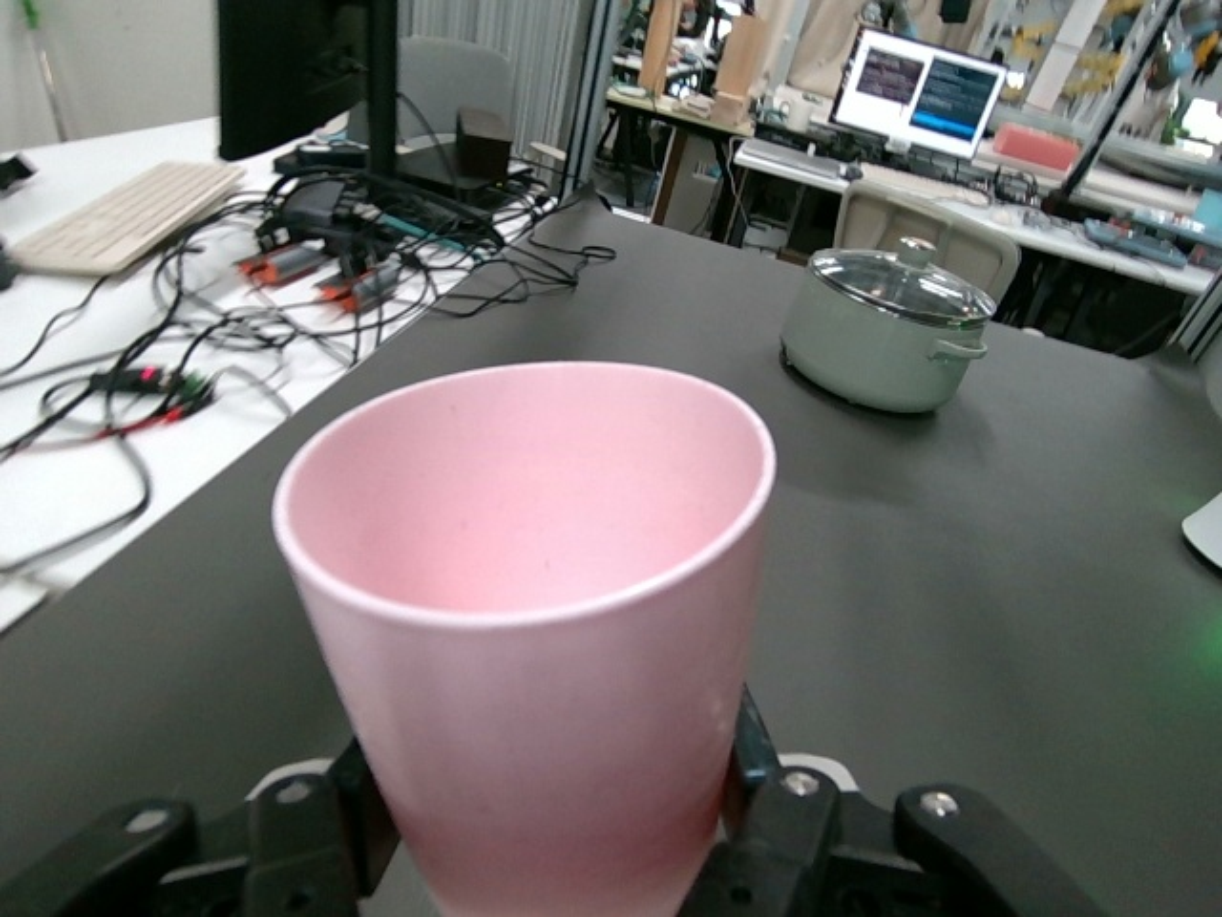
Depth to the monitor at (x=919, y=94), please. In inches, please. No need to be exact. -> It's 100 in away.
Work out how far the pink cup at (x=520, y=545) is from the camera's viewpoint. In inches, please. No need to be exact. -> Around 6 in.
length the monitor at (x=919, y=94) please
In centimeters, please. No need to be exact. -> Around 52 cm long.
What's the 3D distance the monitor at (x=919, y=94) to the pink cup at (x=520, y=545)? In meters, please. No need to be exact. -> 2.92 m
